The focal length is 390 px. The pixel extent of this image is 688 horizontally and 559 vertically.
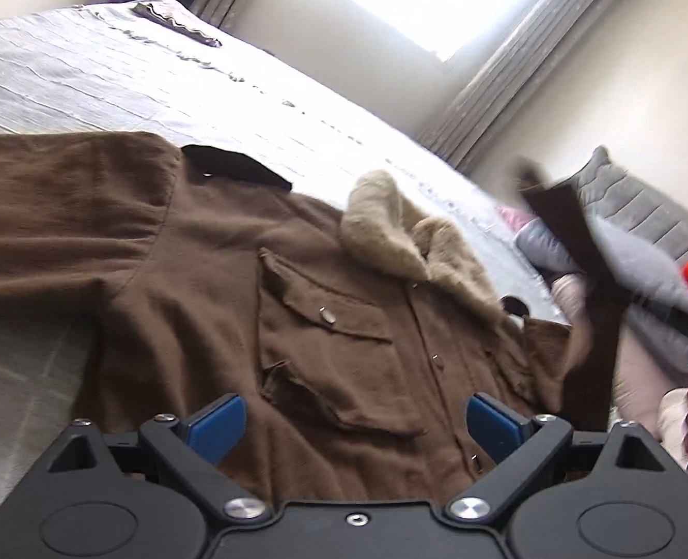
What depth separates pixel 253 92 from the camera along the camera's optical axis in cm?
74.2

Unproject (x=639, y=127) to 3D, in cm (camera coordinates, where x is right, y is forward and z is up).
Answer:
(156.2, 148.5, 85.8)

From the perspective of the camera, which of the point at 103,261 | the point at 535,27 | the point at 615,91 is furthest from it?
the point at 535,27

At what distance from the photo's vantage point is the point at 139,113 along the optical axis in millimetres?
391

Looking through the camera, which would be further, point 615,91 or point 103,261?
point 615,91

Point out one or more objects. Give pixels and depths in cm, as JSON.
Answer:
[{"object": "cream fur collar", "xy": [406, 248], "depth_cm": 43.0}, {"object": "grey bedspread", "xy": [80, 77], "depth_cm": 36.9}, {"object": "brown jacket", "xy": [239, 288], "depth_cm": 26.5}, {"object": "grey headboard", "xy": [673, 216], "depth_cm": 117.5}]

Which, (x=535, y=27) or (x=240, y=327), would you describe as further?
(x=535, y=27)

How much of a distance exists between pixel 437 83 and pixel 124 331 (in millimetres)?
2656

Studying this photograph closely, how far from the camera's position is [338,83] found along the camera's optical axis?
2284 millimetres

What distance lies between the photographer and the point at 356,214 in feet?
1.38

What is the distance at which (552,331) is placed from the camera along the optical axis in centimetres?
49.6

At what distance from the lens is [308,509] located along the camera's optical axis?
0.06 m

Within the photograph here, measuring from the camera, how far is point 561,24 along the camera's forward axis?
190.7 centimetres

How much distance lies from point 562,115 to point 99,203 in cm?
259.8

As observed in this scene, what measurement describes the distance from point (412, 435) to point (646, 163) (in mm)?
1976

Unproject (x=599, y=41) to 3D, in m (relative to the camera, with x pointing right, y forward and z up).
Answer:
(1.762, 1.865, 1.732)

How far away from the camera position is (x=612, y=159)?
5.255 feet

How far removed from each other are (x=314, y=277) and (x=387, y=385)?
115 millimetres
